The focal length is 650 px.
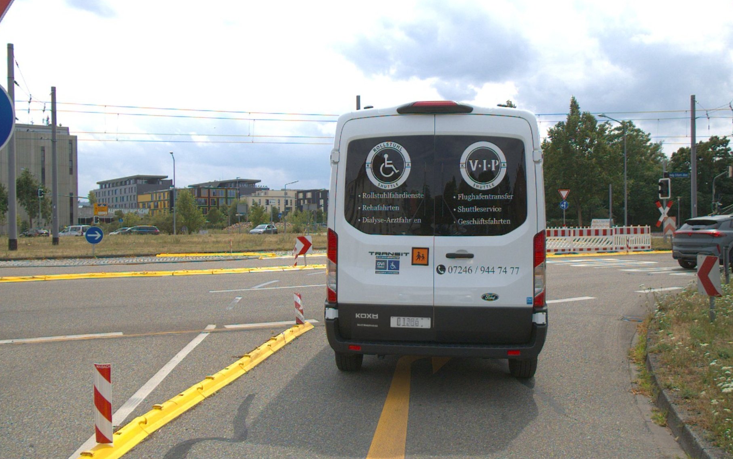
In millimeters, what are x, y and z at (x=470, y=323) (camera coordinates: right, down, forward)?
(849, 730, 5322)

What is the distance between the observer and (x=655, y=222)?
3237cm

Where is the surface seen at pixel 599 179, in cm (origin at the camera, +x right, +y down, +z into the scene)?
(2076, -422, 5774)

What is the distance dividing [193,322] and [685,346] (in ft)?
22.0

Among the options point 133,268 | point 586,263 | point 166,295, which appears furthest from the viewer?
point 586,263

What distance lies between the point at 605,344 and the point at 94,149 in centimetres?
625

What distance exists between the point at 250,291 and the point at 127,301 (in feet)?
8.07

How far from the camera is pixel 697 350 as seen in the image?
6353mm

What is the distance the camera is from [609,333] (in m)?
8.75

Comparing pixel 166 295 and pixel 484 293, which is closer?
pixel 484 293

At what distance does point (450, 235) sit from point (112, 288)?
10829mm

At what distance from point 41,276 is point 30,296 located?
496 cm

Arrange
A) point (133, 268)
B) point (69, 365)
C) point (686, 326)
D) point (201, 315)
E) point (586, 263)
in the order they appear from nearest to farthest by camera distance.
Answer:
point (69, 365) < point (686, 326) < point (201, 315) < point (133, 268) < point (586, 263)

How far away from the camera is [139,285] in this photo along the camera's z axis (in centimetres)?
1495

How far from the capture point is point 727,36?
492cm

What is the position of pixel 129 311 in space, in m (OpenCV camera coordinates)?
(-3.89, 1.29, 10.69)

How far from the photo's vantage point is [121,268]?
772 inches

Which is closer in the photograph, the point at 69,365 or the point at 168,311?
the point at 69,365

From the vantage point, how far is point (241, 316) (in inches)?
409

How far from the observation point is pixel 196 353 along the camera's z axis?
749 centimetres

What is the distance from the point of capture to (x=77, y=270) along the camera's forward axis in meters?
18.9

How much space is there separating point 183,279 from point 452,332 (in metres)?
11.8

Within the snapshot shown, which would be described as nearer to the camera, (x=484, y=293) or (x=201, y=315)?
(x=484, y=293)
